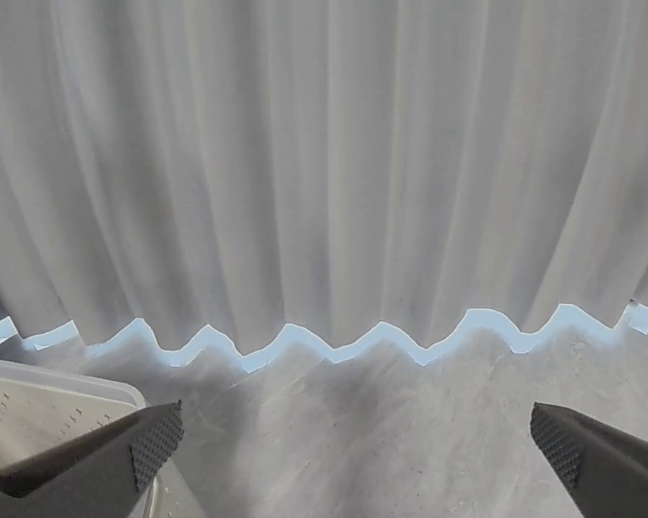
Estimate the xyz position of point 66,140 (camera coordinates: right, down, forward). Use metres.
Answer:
(-0.499, -0.216, 0.624)

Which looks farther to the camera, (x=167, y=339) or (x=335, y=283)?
(x=167, y=339)

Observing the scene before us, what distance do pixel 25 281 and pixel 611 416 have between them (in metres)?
1.33

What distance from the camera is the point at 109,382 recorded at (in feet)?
1.19

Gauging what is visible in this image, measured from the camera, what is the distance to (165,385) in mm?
777

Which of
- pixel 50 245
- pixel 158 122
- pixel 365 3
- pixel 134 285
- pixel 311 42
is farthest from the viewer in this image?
pixel 134 285

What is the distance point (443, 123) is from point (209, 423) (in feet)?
2.27

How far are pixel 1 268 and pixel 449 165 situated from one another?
989 mm

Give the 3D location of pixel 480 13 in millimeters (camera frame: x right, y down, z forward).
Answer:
(213, -333, 425)

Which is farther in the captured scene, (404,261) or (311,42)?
(404,261)

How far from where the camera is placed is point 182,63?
0.51 m

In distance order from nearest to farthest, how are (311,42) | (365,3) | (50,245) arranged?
1. (365,3)
2. (311,42)
3. (50,245)

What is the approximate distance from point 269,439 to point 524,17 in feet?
2.69

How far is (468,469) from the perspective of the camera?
0.59 metres

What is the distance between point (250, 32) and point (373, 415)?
696mm

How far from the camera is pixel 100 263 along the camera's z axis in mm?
778

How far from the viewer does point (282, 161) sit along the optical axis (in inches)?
24.34

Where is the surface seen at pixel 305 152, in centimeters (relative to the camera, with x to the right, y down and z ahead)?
(-3.0, -17.4, 60.2)

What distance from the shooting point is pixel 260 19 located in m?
0.48

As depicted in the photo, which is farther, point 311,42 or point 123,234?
point 123,234

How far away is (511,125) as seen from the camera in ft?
1.75

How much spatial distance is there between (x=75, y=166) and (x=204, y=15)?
16.62 inches

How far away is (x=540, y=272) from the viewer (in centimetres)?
70.9
